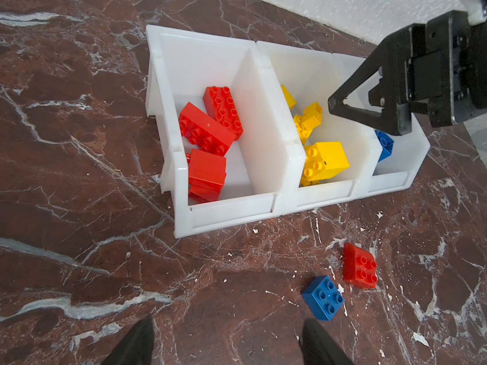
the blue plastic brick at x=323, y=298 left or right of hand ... right
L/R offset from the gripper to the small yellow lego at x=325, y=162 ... 4.4 in to the right
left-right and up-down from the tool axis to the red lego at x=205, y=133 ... 0.8 in to the left; 0.9 in up
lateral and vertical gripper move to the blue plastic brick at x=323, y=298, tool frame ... 4.1 in to the right; 4.8 in down
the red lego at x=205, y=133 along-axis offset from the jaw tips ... 8.2 in
